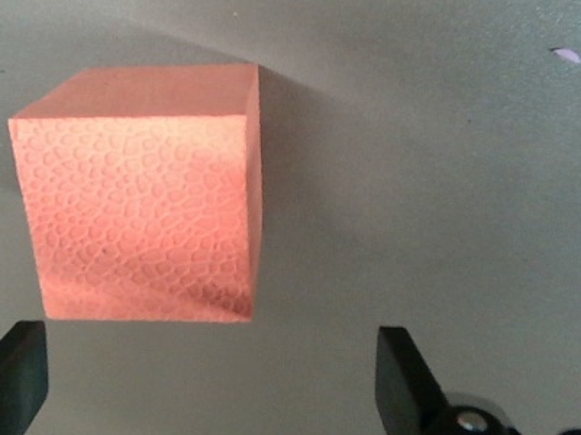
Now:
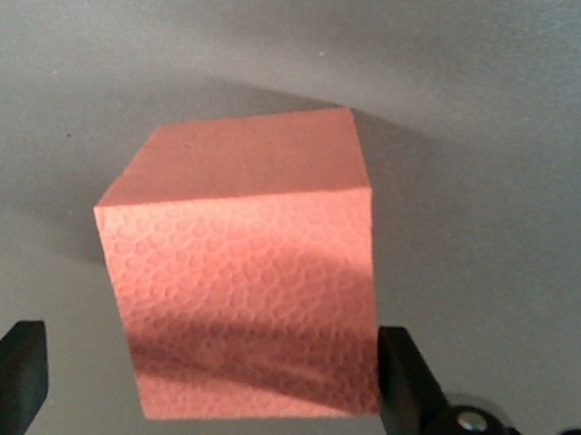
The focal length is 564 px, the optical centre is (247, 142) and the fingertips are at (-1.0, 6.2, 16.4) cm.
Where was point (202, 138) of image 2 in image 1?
[120, 78]
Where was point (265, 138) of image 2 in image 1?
[175, 80]
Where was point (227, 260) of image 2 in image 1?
[123, 173]
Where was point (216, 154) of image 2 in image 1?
[127, 89]
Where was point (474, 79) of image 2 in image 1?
[367, 47]
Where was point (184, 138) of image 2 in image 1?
[104, 77]
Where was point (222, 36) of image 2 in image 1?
out of view
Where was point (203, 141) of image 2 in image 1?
[120, 80]
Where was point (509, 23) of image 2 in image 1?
[400, 0]
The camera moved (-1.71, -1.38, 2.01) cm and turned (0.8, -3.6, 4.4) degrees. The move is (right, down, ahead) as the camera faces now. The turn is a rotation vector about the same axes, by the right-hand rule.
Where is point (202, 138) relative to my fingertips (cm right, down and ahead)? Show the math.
Match in image 1: (120, 78)
Lens distortion: small
Without the rotation = (120, 78) rotated by (-0.8, 3.6, -4.4) degrees = (153, 95)
Shift in x = 153 - 202 = -49 px
Pixels from centre = 153 - 247 = -94 px
Depth = (focal length · move right - pixels from centre · move ahead) / shift = (564 · (-1.71) - (-94) · 2.01) / (-49) = (-964.44 - (-188.94)) / (-49) = -775.5 / (-49) = 15.8 cm
Right of the camera = (x - centre x) · depth / focal length = (202 - 247) · 15.8 / 564 = -1.3 cm
Down from the camera = (y - centre y) · depth / focal length = (138 - 142) · 15.8 / 564 = -0.1 cm
From the fingertips = (right, down, depth) - fingertips = (-1.3, -0.1, 15.8) - (-1.0, 6.2, 16.4) = (-0.3, -6.3, -0.6) cm
Between the fingers? no
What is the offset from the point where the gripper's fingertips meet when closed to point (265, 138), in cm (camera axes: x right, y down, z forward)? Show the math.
Match in image 1: (175, 80)
Lens distortion: small
Without the rotation = (175, 80) rotated by (-0.8, 3.6, -4.4) degrees = (207, 93)
Shift in x = 207 - 265 = -58 px
Pixels from centre = 207 - 247 = -40 px
Depth = (focal length · move right - pixels from centre · move ahead) / shift = (564 · (-1.71) - (-40) · 2.01) / (-58) = (-964.44 - (-80.4)) / (-58) = -884.04 / (-58) = 15.2 cm
Right of the camera = (x - centre x) · depth / focal length = (265 - 247) · 15.2 / 564 = 0.5 cm
Down from the camera = (y - centre y) · depth / focal length = (138 - 142) · 15.2 / 564 = -0.1 cm
From the fingertips = (right, down, depth) - fingertips = (0.5, -0.1, 15.2) - (-1.0, 6.2, 16.4) = (1.5, -6.3, -1.2) cm
Between the fingers? no
